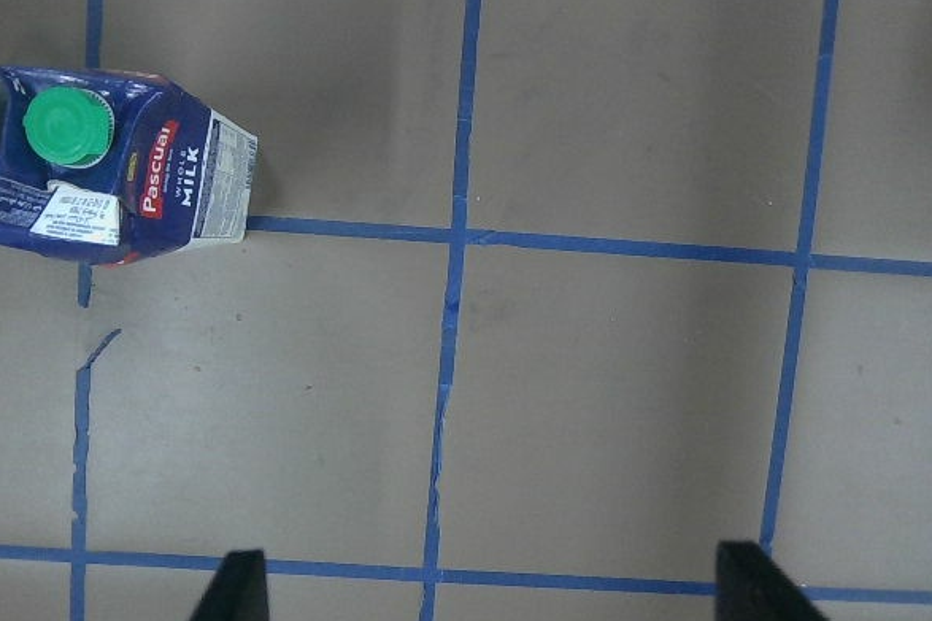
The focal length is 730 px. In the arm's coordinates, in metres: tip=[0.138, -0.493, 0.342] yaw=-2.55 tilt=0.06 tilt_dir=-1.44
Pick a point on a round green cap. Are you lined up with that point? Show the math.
Round green cap: pixel (67, 127)
Going straight down, the gripper lands at: (439, 357)
Gap right in the image ≈ -0.152 m
Gap up in the image ≈ 0.123 m
Image right, in the arm's axes = (cos(yaw), sin(yaw)) = (cos(-2.55), sin(-2.55)) = (-0.830, -0.558)
Image up, in the arm's axes = (-sin(yaw), cos(yaw)) = (0.558, -0.830)
Move = gap right · image right + gap up · image up = -0.152 · (-0.830, -0.558) + 0.123 · (0.558, -0.830) = (0.195, -0.017) m
Target = tip + move = (0.138, -0.493) + (0.195, -0.017) = (0.333, -0.510) m
Length of the move = √(0.195² + (-0.017)²) = 0.196 m
Lined up (within 0.02 m)? 0.196 ≥ 0.02, so no
